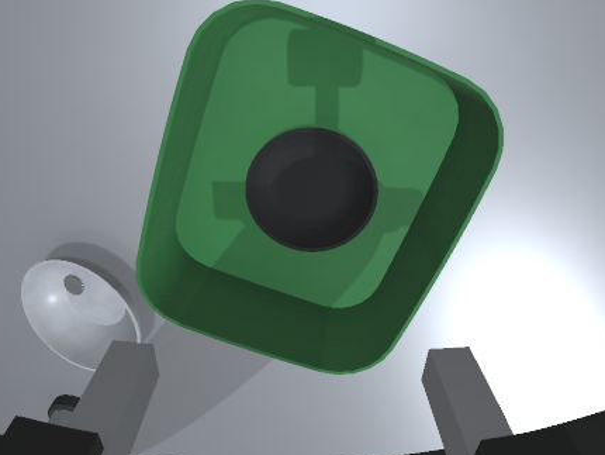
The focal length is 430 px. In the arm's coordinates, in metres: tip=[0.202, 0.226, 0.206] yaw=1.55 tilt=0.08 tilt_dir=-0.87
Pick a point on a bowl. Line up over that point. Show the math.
Bowl: at (311, 189)
Spot straight below the gripper: (310, 173)
Error right in the image ≈ 0.001 m
Error up in the image ≈ -0.012 m
Image right, in the arm's axes = (cos(yaw), sin(yaw)) = (cos(1.55), sin(1.55)) = (0.021, 1.000)
Image up, in the arm's axes = (-sin(yaw), cos(yaw)) = (-1.000, 0.021)
Move = error right × image right + error up × image up = 0.001 × (0.021, 1.000) + (-0.012) × (-1.000, 0.021) = (0.012, 0.001) m
Goal = tip + move = (0.202, 0.226) + (0.012, 0.001) = (0.214, 0.227) m
Distance to move = √(0.012² + 0.001²) = 0.012 m
Already lined up (within 0.02 m)? 0.012 < 0.02, so yes
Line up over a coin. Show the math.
Coin: at (73, 285)
Spot straight below the gripper: (310, 173)
Error right in the image ≈ -0.210 m
Error up in the image ≈ -0.111 m
Image right, in the arm's axes = (cos(yaw), sin(yaw)) = (cos(1.55), sin(1.55)) = (0.021, 1.000)
Image up, in the arm's axes = (-sin(yaw), cos(yaw)) = (-1.000, 0.021)
Move = error right × image right + error up × image up = -0.210 × (0.021, 1.000) + (-0.111) × (-1.000, 0.021) = (0.107, -0.212) m
Goal = tip + move = (0.202, 0.226) + (0.107, -0.212) = (0.309, 0.014) m
Distance to move = √(0.107² + (-0.212)²) = 0.237 m
Already lined up (within 0.02 m)? 0.237 ≥ 0.02, so no
